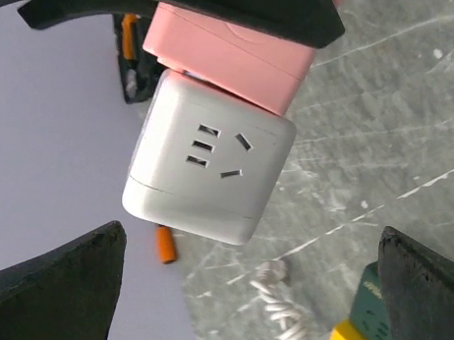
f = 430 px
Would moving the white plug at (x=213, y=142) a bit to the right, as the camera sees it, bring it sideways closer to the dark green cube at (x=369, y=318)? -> Yes
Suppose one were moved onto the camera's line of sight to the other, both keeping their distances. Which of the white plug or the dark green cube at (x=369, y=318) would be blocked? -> The dark green cube
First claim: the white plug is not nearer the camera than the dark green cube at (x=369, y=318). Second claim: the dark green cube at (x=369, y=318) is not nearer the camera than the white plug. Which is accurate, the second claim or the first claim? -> The second claim
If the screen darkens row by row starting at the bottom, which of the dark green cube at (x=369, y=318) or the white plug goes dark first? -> The dark green cube
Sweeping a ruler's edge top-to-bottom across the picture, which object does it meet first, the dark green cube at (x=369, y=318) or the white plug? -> The white plug
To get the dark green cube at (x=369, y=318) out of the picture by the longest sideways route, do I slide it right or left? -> Left
